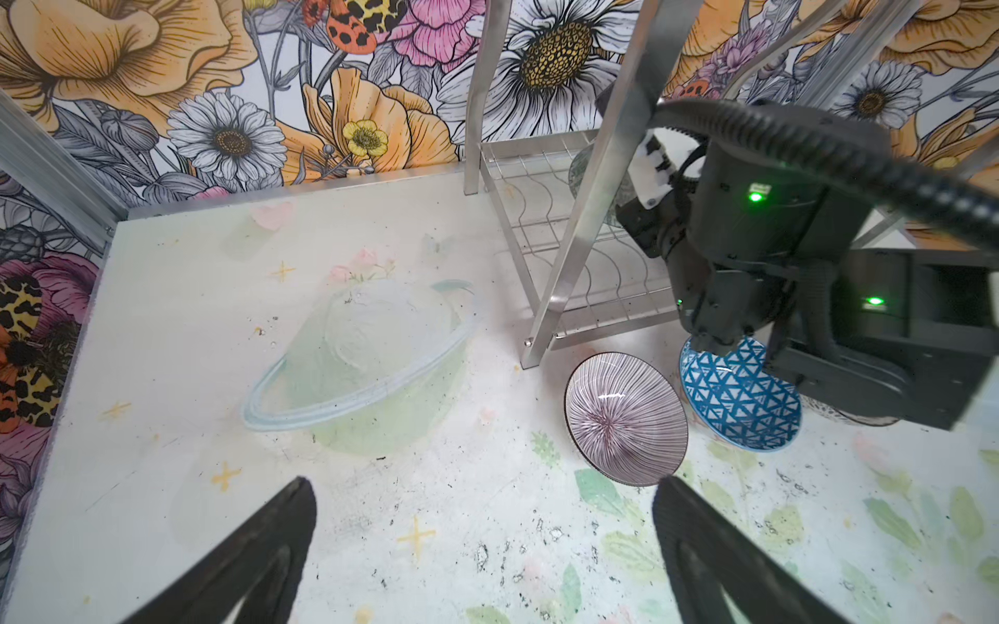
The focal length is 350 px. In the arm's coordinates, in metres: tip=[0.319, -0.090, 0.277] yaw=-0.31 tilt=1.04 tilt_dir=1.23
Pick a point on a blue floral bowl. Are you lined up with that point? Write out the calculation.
Blue floral bowl: at (740, 399)
Where the gripper would land if lowered straight down: (468, 531)
Gap right in the picture ≈ 0.294 m
Gap up in the picture ≈ 0.111 m
Picture right, in the arm's axes = (cos(yaw), sin(yaw)) = (cos(-0.31), sin(-0.31)) = (0.952, -0.305)
Picture up, in the arm's axes = (-sin(yaw), cos(yaw)) = (0.305, 0.952)
Move = gap right * picture right + gap up * picture up = 0.294 * (0.952, -0.305) + 0.111 * (0.305, 0.952) = (0.314, 0.016) m
New position = tip + move = (0.319, -0.090) + (0.314, 0.016) = (0.633, -0.074) m
Length of the move = sqrt(0.314^2 + 0.016^2) = 0.314 m
Lined up (within 0.02 m)? 0.314 >= 0.02, so no
